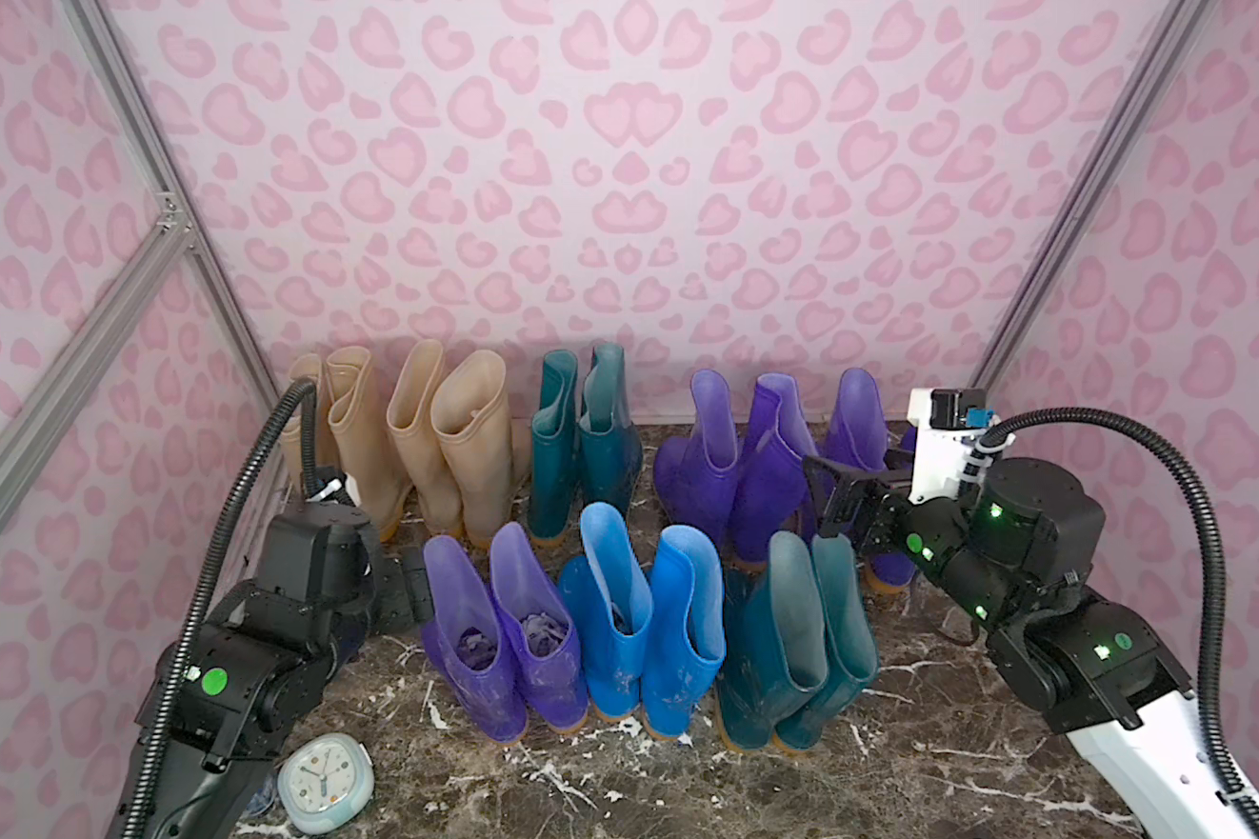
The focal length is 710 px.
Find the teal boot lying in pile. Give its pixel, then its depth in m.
(611, 452), 0.873 m
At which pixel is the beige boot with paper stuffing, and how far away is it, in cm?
(469, 403), 94.2 cm
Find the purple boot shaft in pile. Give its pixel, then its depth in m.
(779, 444), 0.841 m
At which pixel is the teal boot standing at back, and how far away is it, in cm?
(552, 468), 90.8 cm
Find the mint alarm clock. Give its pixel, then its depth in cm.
(325, 783), 83.0 cm
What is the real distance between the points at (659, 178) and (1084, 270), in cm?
60.5
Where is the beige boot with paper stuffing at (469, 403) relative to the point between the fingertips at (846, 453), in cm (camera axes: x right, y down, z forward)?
-39.6, -7.8, 27.9
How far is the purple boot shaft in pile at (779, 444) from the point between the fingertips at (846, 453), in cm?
18.0
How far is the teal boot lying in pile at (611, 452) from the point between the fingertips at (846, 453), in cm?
29.8
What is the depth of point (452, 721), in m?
0.904
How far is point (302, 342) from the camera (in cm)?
114.2
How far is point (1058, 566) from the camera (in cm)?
45.0
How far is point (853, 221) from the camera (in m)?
0.996
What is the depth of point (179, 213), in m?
0.934
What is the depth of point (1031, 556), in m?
0.465
